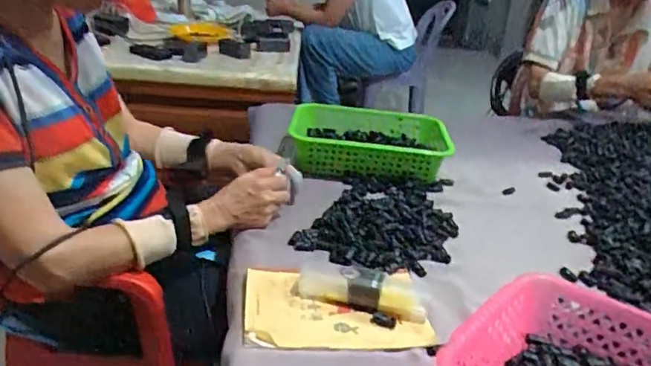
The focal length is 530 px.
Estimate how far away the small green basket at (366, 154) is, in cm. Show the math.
Edge pixels: (287, 133), (455, 148)
Real size: about 33.2 cm
Size in the image = sqrt((455 - 287)^2 + (148 - 133)^2) = 169 px
Depth = focal length * real size / size in the image = 530 * 33.2 / 169 = 104.1 cm
